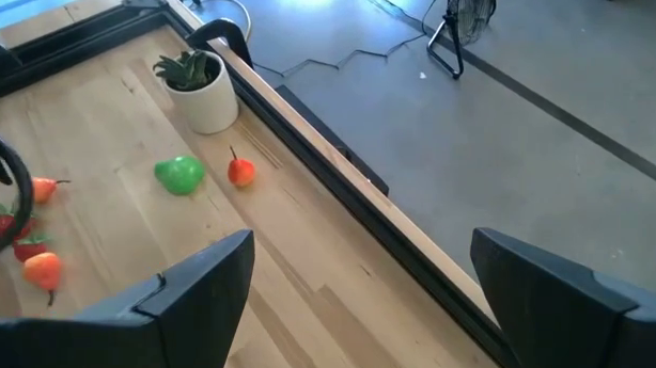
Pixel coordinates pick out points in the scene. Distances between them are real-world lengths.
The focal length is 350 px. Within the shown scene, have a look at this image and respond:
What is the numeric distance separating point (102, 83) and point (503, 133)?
1.49 metres

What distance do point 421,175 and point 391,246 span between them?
1.12m

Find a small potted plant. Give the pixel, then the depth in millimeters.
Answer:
(197,86), 417 millimeters

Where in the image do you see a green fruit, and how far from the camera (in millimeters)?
[182,174], 405 millimeters

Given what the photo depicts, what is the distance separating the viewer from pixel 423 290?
1.101 feet

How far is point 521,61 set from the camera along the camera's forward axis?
174.4 centimetres

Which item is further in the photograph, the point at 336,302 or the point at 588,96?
the point at 588,96

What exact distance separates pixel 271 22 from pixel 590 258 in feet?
6.32

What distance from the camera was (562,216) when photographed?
1.29 metres

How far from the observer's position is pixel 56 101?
1.654 ft

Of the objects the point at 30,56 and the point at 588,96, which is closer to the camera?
the point at 30,56

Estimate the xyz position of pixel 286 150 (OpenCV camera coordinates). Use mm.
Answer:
(-51, -42, 436)

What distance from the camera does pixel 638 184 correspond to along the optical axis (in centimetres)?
134.2

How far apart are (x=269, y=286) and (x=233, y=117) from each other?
9.10 inches

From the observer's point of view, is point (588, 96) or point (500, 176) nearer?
point (500, 176)

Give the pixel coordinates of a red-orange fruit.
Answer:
(241, 171)

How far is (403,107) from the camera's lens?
1.62 metres

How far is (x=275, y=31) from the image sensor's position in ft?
6.46

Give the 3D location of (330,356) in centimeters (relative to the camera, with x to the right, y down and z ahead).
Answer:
(0.3, 15.6, 31.1)

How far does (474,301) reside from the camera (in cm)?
31.1
